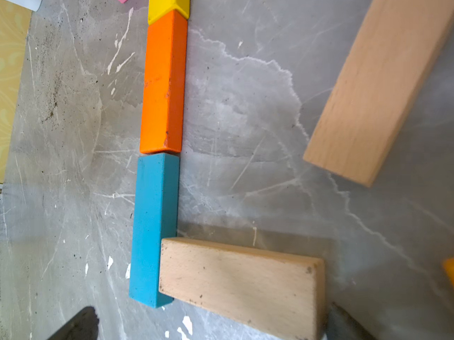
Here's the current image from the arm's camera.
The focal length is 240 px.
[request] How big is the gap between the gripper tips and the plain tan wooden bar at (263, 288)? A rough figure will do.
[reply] 3cm.
